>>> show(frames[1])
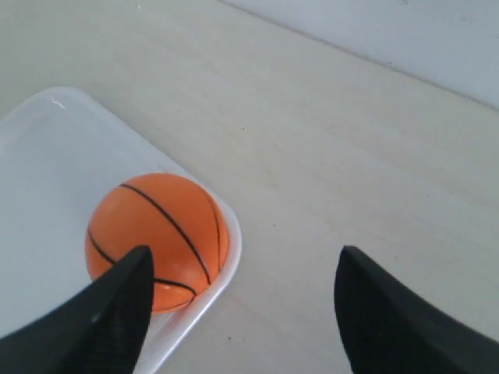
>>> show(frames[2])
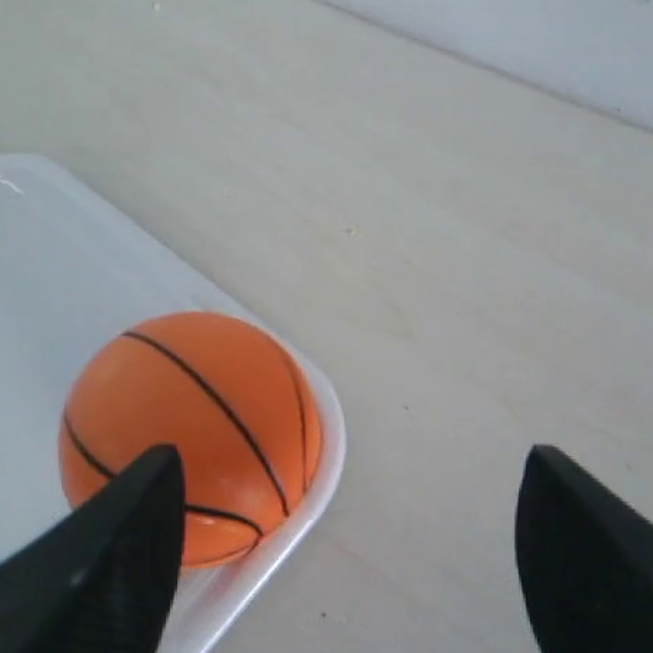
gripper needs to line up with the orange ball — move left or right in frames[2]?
Left.
